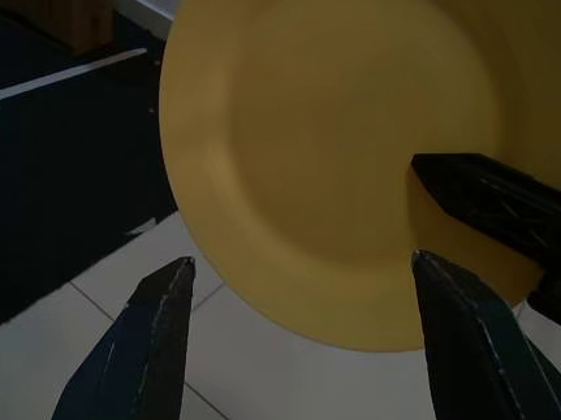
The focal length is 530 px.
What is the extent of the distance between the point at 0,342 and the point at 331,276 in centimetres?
80.6

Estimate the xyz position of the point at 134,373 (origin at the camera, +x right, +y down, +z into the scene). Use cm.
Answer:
(-2.0, 2.3, 7.3)

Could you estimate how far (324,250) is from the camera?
0.816 feet

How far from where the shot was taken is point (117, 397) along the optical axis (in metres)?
0.07

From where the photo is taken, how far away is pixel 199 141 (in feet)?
0.84

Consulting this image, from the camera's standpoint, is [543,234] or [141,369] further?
[543,234]

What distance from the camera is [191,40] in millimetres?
242

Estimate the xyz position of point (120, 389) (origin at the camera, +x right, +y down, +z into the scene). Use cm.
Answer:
(-2.2, 2.4, 7.1)

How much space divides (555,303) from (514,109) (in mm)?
75

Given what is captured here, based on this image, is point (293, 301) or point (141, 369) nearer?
point (141, 369)

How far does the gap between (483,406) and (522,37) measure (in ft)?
0.53

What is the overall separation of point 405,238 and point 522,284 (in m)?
0.05

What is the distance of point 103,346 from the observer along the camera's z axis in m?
0.08

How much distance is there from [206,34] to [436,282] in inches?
7.17

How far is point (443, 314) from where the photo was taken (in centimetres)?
9.3

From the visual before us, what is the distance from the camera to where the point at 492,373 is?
2.96 inches

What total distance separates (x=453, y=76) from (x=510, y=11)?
3.1 cm

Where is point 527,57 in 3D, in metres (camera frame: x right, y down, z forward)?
(0.091, -0.056, 0.198)

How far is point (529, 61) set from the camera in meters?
0.20

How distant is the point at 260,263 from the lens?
25.3 centimetres

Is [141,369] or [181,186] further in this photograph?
[181,186]
